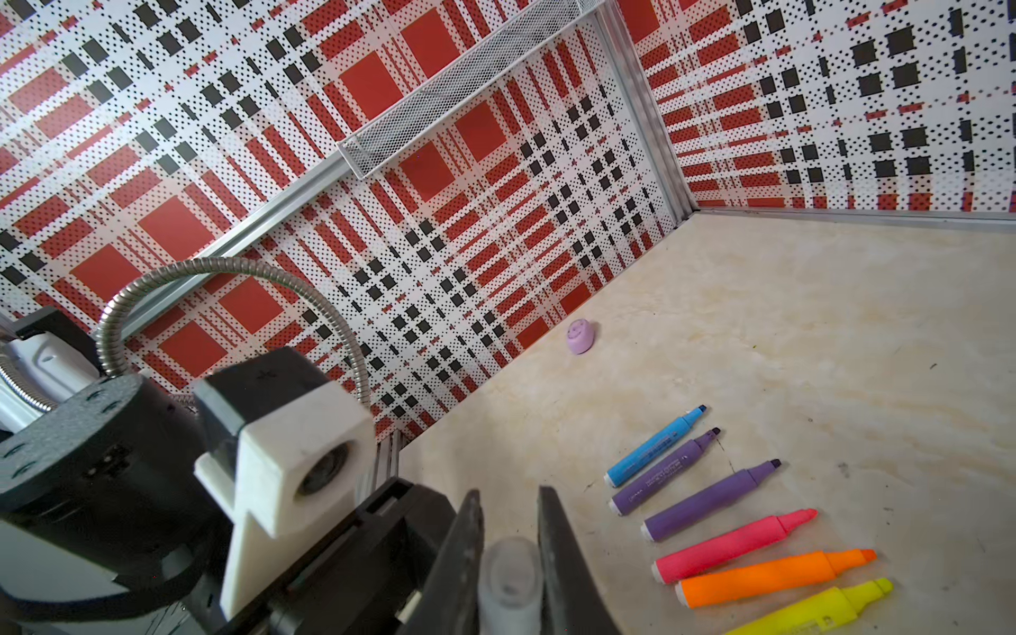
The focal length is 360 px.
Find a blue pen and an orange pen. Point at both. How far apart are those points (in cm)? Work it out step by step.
Blue pen: at (675, 431), depth ≈ 35.8 cm
Orange pen: at (806, 570), depth ≈ 23.3 cm
Offset in the image plane ≈ 5.5 cm
Depth offset = 35.8 - 23.3 = 12.5 cm
Straight-line distance = √(offset in the image plane² + depth offset²) = √(5.5² + 12.5²) = 13.7 cm
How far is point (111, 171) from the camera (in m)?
0.493
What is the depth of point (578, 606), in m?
0.051
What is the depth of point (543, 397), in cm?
53.4
